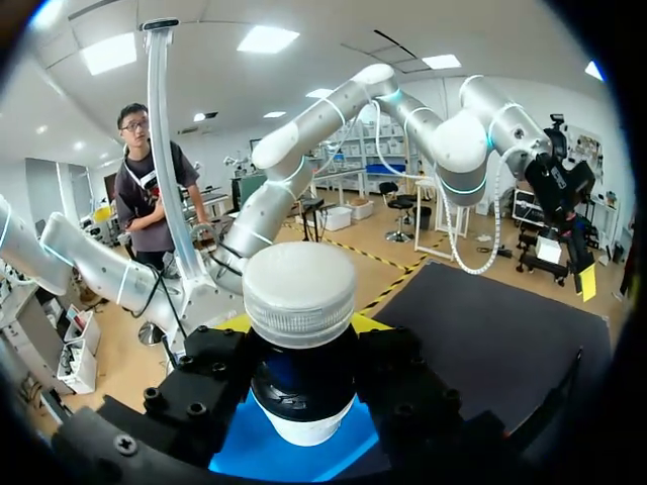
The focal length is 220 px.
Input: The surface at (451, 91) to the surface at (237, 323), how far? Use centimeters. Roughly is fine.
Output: 448
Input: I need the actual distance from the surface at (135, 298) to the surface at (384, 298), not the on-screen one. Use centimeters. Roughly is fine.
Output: 152
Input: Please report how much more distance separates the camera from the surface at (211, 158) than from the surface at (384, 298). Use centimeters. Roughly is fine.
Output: 340
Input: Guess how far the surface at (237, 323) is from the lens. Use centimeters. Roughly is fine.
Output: 10
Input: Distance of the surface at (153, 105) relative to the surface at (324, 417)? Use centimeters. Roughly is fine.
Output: 51
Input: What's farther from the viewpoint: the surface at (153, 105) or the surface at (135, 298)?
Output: surface at (135, 298)
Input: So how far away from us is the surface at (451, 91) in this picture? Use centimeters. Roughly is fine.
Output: 258
